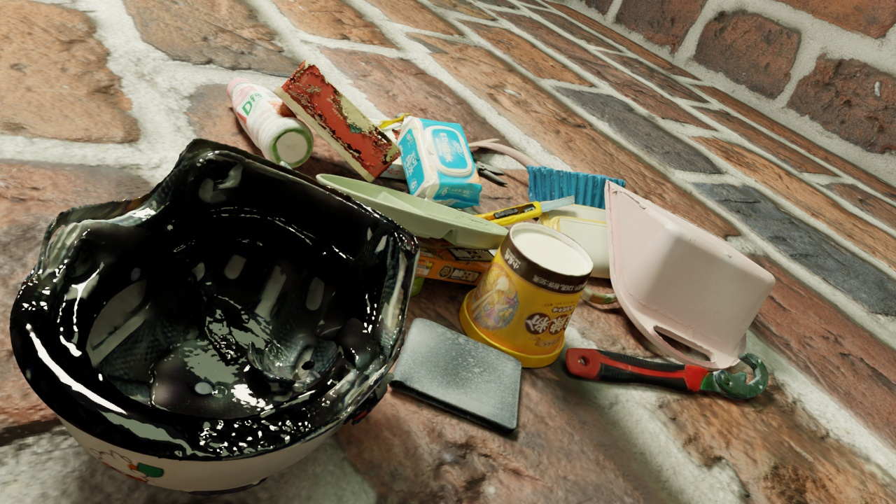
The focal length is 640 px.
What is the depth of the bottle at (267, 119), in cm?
87.6
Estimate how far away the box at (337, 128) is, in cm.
84.1
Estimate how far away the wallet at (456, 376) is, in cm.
60.5
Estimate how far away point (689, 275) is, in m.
0.795
